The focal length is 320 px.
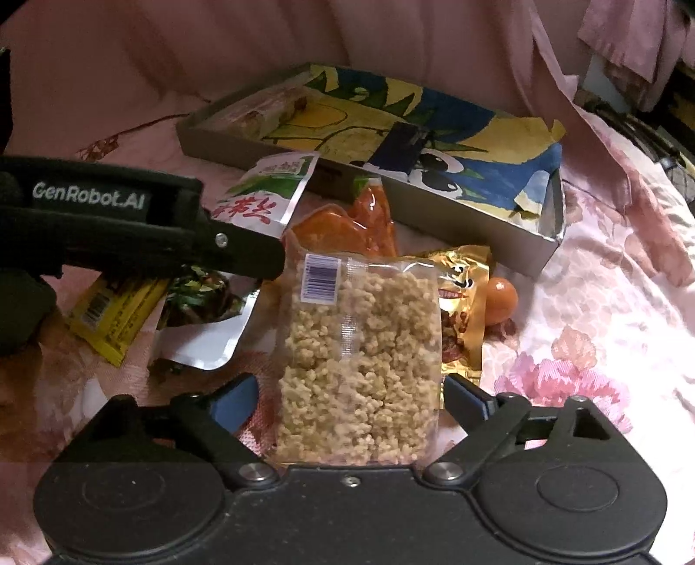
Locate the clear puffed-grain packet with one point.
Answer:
[360, 357]

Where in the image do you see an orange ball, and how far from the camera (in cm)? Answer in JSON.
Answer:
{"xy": [499, 300], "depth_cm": 17.4}

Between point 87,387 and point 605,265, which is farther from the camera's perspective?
point 605,265

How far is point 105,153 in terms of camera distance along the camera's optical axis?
275 mm

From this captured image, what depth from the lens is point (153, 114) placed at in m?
0.320

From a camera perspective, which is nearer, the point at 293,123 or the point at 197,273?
the point at 197,273

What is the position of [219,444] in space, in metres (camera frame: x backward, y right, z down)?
(-0.065, -0.030, 0.033)

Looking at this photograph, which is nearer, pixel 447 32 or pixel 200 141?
pixel 200 141

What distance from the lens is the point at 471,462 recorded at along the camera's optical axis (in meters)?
0.060

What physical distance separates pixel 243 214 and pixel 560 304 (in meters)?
0.227

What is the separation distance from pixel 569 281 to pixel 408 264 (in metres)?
0.165

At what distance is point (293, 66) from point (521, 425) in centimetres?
50.0

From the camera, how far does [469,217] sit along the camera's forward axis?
19.4 cm

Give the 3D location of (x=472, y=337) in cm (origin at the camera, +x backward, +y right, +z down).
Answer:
(-16.3, 6.4, 1.9)

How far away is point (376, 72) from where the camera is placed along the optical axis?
1.207 feet

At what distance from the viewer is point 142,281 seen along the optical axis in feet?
0.575

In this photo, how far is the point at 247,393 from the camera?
0.119m

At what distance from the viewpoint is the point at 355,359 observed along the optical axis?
13.9 cm

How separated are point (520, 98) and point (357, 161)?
248 mm

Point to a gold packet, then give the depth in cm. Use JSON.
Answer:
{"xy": [464, 304], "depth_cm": 17.4}
